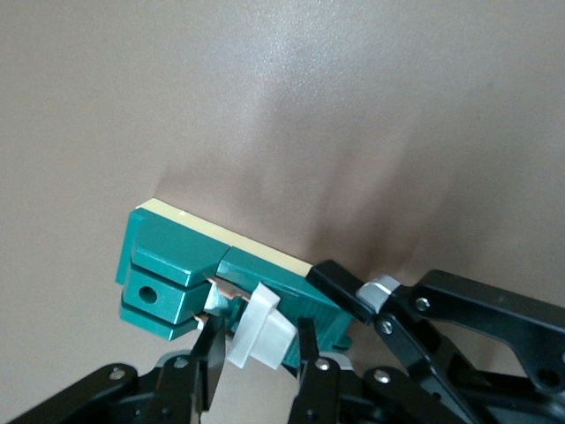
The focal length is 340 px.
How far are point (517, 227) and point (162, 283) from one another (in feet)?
0.544

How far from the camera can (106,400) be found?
0.099 m

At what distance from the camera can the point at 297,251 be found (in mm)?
182

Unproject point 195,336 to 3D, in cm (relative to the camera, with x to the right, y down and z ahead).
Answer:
(-5.5, 7.6, 21.0)

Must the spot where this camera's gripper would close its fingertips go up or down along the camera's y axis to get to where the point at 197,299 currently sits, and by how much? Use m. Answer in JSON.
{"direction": "up", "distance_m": 0.020}

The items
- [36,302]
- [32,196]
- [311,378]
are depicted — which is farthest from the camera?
[36,302]

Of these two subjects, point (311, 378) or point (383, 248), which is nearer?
point (311, 378)

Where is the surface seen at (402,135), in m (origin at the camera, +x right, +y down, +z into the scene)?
(0.054, -0.036, 0.158)

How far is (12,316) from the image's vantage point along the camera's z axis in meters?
0.227

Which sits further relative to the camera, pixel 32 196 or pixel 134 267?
pixel 32 196

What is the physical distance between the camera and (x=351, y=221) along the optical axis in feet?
0.567

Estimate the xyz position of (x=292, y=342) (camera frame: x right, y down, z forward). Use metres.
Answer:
(0.004, 0.057, 0.151)

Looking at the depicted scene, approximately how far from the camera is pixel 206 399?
126 millimetres

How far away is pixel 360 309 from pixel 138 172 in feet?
0.439

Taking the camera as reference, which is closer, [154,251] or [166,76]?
[154,251]

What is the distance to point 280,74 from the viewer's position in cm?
15.8

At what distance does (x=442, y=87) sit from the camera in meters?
0.149

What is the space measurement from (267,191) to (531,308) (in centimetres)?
12.0

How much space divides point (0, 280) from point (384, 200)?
24.5 cm

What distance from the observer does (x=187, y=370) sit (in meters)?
0.114

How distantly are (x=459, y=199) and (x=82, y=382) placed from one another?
0.168 meters

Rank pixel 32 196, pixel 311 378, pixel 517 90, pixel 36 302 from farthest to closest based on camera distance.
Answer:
pixel 36 302, pixel 32 196, pixel 517 90, pixel 311 378

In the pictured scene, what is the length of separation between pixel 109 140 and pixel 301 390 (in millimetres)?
156

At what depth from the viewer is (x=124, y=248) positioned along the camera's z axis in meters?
0.170

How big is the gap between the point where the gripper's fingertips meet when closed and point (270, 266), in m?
0.034

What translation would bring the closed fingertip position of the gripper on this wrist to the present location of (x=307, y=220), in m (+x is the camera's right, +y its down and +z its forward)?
(0.023, -0.056, 0.013)

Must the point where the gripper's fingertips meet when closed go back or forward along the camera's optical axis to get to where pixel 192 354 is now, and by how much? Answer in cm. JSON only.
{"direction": "back", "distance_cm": 3.9}
